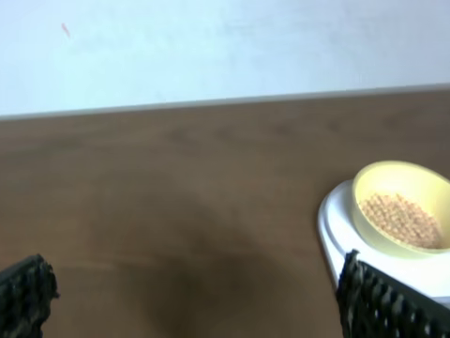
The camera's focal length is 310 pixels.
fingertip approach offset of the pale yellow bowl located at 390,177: 10.1 in
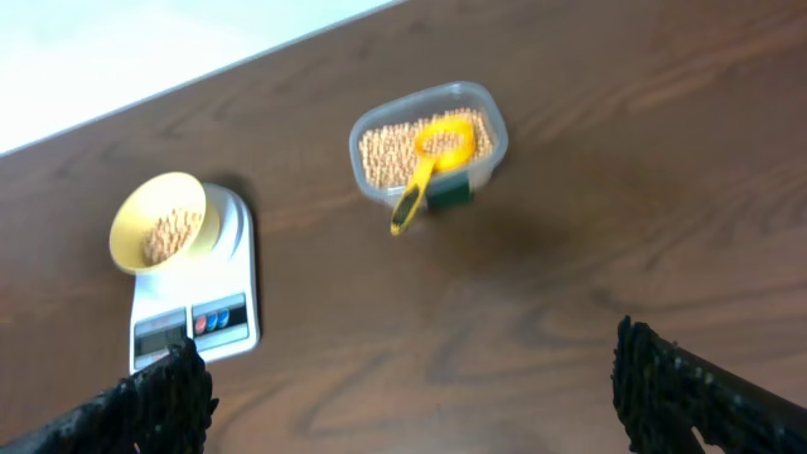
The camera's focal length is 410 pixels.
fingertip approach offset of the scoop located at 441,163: 12.9 in
